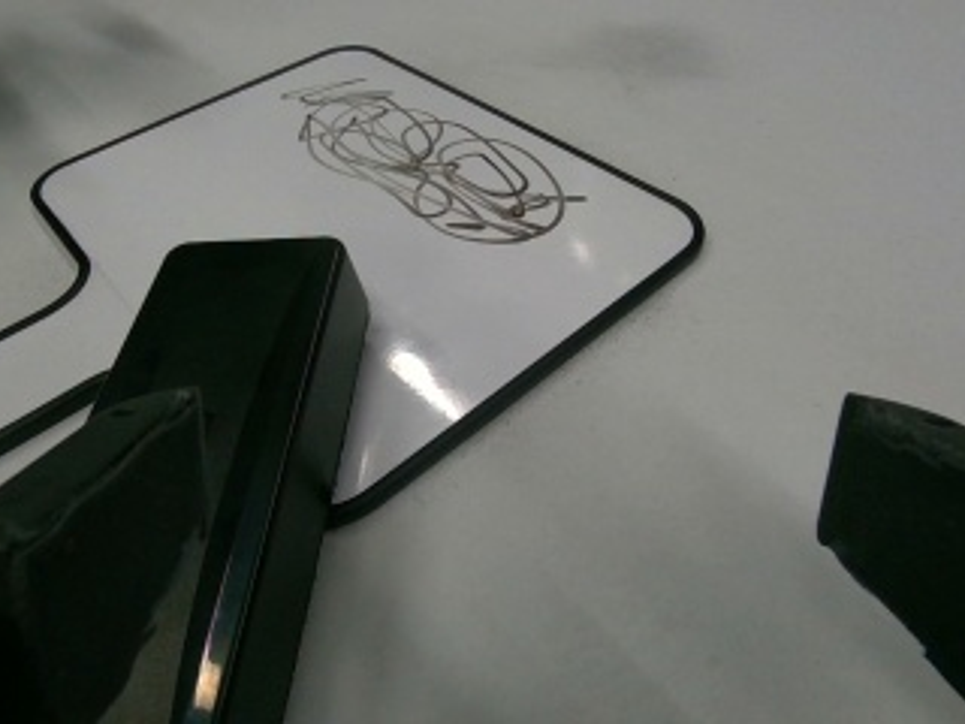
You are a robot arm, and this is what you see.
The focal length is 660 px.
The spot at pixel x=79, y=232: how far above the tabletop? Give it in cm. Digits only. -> 0.0
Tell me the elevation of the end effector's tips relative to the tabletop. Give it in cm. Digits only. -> 4.6
